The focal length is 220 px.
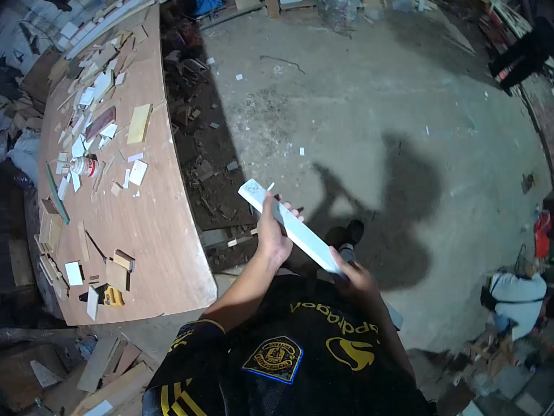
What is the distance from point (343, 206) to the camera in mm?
1406

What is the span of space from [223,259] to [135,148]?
3.092ft

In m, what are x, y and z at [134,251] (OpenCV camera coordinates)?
(-0.548, 0.163, 0.719)

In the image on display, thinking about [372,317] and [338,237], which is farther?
[338,237]

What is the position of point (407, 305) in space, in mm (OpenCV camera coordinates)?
(985, 732, 1355)

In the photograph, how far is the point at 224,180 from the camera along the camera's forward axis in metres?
1.48

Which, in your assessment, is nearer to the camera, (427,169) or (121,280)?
(121,280)

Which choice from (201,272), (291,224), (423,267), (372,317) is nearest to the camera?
(372,317)

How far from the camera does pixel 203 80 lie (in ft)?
4.99

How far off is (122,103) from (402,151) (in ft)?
5.85

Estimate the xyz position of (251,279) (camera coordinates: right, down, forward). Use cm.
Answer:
(-5.0, 13.7, 41.0)

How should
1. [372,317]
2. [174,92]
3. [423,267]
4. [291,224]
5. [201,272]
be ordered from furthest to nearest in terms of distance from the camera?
[174,92] > [423,267] > [201,272] > [291,224] > [372,317]

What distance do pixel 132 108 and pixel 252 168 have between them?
2.871 feet

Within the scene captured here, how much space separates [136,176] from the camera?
735 mm

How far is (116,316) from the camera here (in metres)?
0.71

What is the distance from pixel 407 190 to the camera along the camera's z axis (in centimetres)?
141.0

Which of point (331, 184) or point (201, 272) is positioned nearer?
point (201, 272)

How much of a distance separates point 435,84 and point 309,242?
1.98 meters

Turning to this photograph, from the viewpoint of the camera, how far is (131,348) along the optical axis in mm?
1334

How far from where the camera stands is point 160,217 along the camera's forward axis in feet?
2.34

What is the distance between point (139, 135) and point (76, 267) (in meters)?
0.71

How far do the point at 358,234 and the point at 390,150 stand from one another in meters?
0.65

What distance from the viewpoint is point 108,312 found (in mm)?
707
